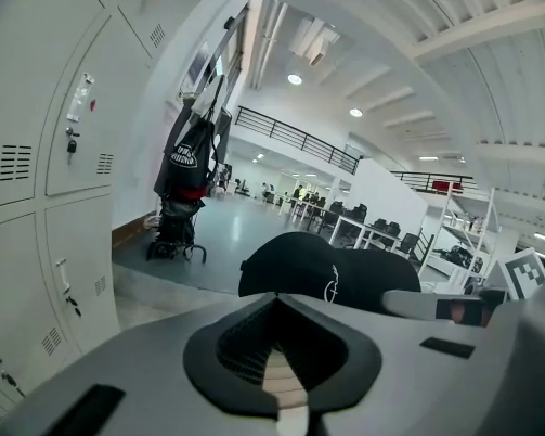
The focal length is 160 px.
Prompt: Does the cap @ (345, 271) sit beyond the 0.1 metres mark from the camera? (yes/no)
Response: yes

Prompt: Tell me the distance from the camera to pixel (376, 75). (in m)
Response: 3.97

Prompt: Which is further off, pixel (415, 180) or the coat rack @ (184, 183)?
Response: pixel (415, 180)

